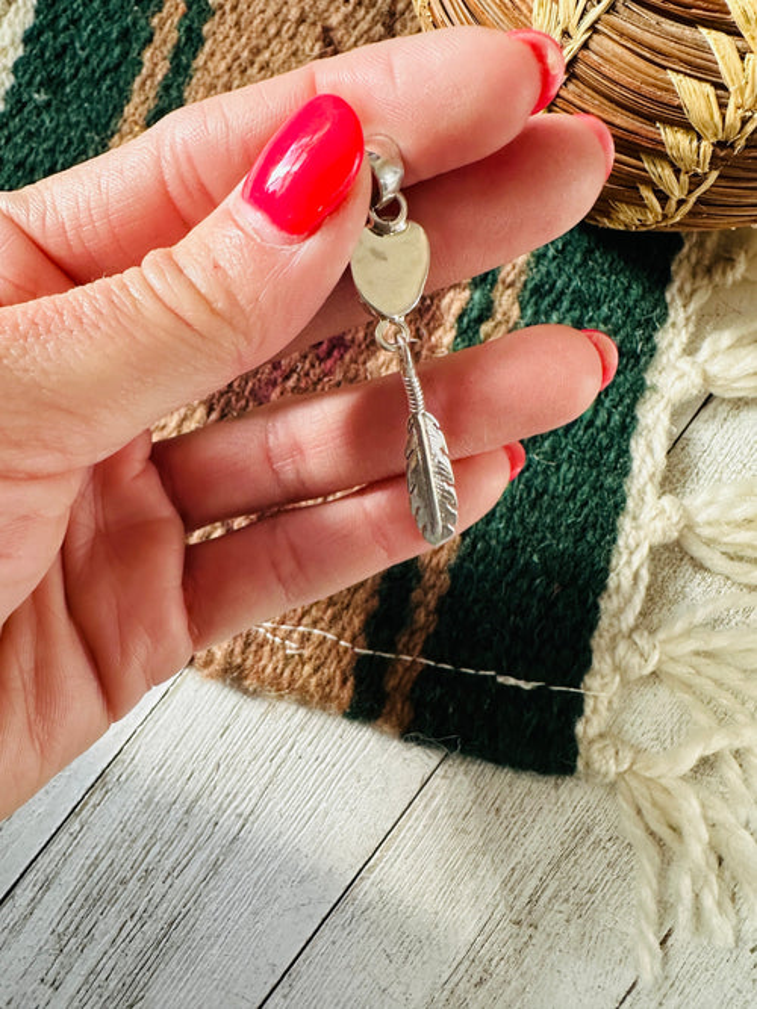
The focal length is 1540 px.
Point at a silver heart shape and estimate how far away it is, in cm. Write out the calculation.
Position in the image: (391, 270)
Opposite edges: (380, 315), (409, 221)
Size in pixels = sqrt((409 - 380)^2 + (315 - 221)^2) = 98 px
Real size ≈ 1.3 cm
Distance = focal length * real size / size in pixels = 1540 * 1.3 / 98 = 20.4 cm
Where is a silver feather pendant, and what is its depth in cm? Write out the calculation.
Position in the image: (392, 298)
Opposite edges: (374, 138), (438, 543)
Size in pixels = sqrt((438 - 374)^2 + (543 - 138)^2) = 410 px
Real size ≈ 5.4 cm
Distance = focal length * real size / size in pixels = 1540 * 5.4 / 410 = 20.3 cm
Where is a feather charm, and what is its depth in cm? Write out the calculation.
Position in the image: (427, 460)
Opposite edges: (403, 335), (441, 542)
Size in pixels = sqrt((441 - 403)^2 + (542 - 335)^2) = 210 px
Real size ≈ 2.8 cm
Distance = focal length * real size / size in pixels = 1540 * 2.8 / 210 = 20.5 cm
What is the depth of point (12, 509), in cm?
19.4
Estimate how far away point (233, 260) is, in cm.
17.9
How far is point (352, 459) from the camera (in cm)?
22.7
